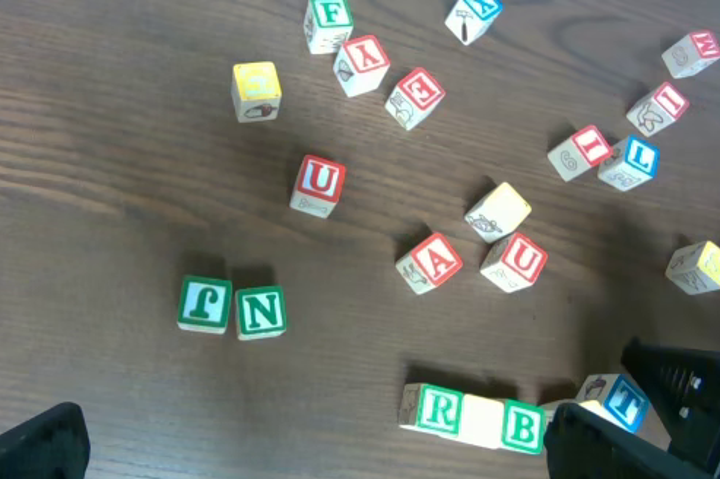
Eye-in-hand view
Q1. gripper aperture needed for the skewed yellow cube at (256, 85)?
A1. Around 35 millimetres

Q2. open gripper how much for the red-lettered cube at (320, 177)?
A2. Around 30 millimetres

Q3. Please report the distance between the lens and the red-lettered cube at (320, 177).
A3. Around 330 millimetres

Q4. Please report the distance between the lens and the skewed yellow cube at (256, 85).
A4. Around 339 millimetres

